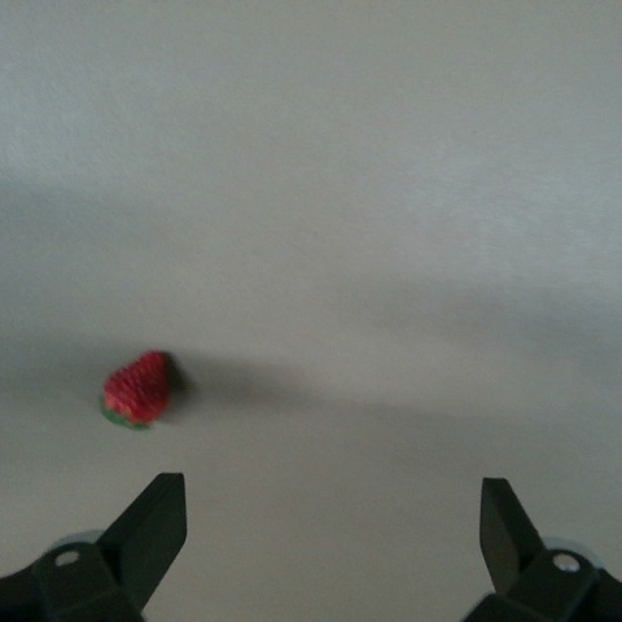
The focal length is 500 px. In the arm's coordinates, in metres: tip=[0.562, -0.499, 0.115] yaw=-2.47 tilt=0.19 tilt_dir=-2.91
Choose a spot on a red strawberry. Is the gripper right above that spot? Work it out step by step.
Red strawberry: at (135, 391)
Where the gripper would land: (311, 396)
Gap right in the image: about -0.084 m
Gap up in the image: about 0.017 m
Image right, in the arm's axes = (cos(yaw), sin(yaw)) = (cos(-2.47), sin(-2.47)) = (-0.783, -0.622)
Image up, in the arm's axes = (-sin(yaw), cos(yaw)) = (0.622, -0.783)
Move = gap right * image right + gap up * image up = -0.084 * (-0.783, -0.622) + 0.017 * (0.622, -0.783) = (0.076, 0.039) m
Target = tip + move = (0.562, -0.499) + (0.076, 0.039) = (0.638, -0.460) m
Length of the move = sqrt(0.076^2 + 0.039^2) = 0.085 m
Lined up (within 0.02 m)? 0.085 >= 0.02, so no
